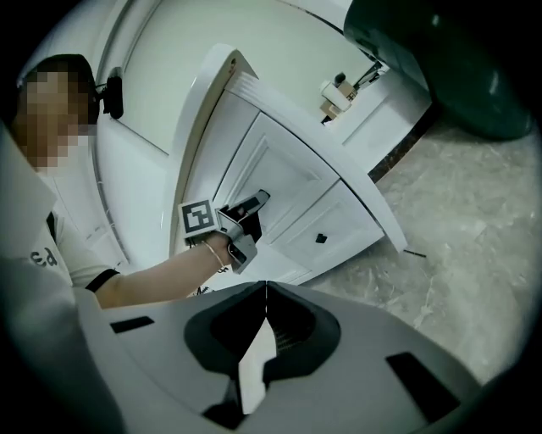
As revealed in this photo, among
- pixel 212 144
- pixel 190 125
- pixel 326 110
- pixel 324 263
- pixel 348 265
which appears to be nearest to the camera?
pixel 190 125

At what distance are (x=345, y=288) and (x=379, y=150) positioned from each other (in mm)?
769

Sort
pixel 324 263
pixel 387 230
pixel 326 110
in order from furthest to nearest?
pixel 326 110, pixel 324 263, pixel 387 230

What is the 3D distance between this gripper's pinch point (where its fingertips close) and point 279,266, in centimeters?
40.8

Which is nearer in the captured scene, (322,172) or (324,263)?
(322,172)

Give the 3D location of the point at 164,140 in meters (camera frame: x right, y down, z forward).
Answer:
(-0.932, -0.702, 0.843)

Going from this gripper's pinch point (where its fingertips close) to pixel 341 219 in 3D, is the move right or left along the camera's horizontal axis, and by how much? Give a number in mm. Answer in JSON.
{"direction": "right", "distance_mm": 210}

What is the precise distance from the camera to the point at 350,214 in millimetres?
316

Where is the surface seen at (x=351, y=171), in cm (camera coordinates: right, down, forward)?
(18.7, -10.7, 25.2)

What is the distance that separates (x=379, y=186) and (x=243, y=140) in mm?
799

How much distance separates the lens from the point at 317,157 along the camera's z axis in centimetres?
24.8

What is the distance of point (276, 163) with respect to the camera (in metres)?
0.269

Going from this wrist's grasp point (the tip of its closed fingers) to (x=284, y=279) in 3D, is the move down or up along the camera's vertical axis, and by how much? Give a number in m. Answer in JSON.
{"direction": "down", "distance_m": 0.220}

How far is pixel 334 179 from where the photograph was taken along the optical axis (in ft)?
0.880

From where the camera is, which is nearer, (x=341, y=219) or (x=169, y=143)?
(x=341, y=219)

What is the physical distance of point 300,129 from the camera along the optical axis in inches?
8.66

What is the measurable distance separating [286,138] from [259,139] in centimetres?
5.7

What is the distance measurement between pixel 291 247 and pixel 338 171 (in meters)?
0.270

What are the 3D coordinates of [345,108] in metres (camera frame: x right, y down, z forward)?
(0.421, -0.600, 0.504)

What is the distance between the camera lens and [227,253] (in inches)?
9.05

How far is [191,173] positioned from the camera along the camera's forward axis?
0.312 m

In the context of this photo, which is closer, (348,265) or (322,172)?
(322,172)

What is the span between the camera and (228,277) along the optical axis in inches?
24.51

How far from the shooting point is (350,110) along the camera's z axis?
1.583 feet

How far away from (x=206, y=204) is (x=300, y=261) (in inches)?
14.83

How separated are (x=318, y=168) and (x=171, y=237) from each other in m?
0.583

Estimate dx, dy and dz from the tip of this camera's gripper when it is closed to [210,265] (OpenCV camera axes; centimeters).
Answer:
(-9.6, 3.0, 10.0)
